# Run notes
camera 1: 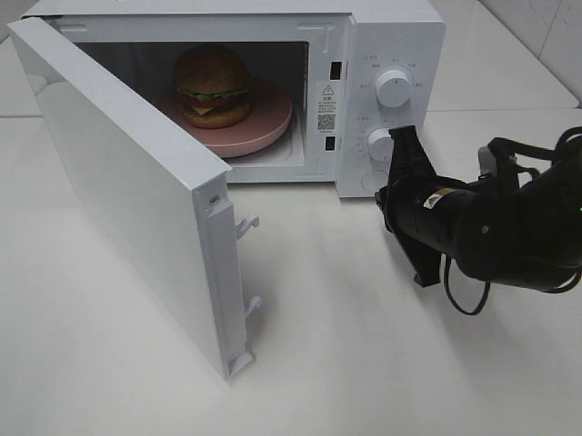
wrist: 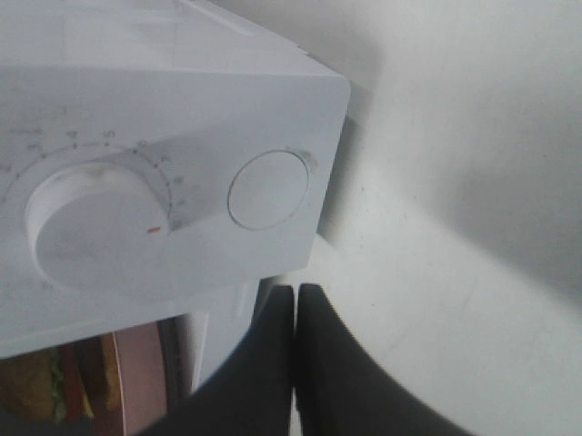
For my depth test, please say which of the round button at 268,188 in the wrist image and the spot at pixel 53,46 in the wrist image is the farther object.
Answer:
the round button at 268,188 in the wrist image
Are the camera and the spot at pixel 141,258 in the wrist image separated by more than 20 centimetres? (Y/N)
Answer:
N
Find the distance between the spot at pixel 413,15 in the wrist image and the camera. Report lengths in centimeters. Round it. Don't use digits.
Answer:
seventeen centimetres
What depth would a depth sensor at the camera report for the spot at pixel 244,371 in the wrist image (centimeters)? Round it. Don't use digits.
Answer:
eight centimetres
